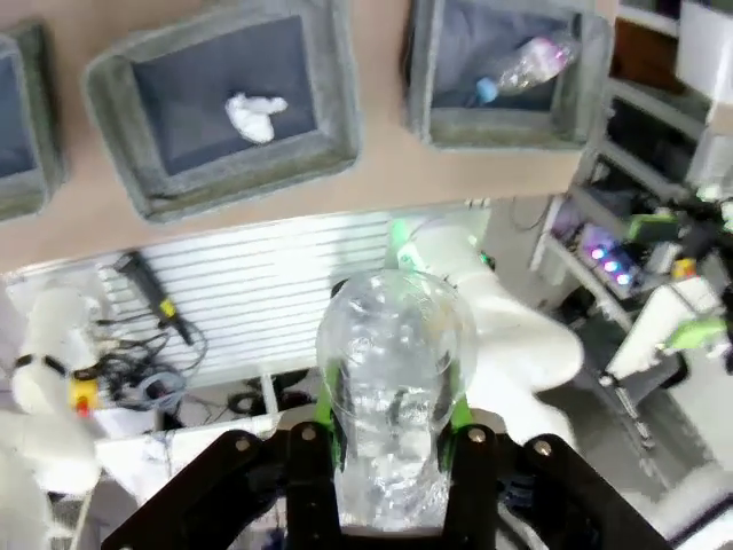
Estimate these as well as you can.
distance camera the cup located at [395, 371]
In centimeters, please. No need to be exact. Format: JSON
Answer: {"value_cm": 13}
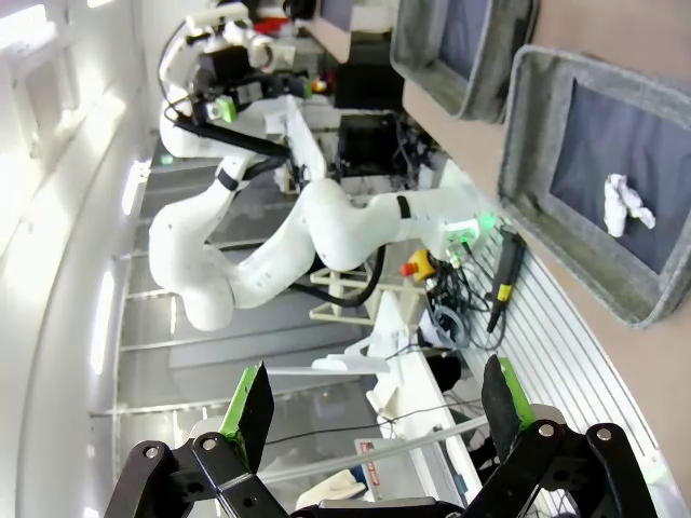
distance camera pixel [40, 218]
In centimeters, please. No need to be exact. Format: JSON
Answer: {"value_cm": 203}
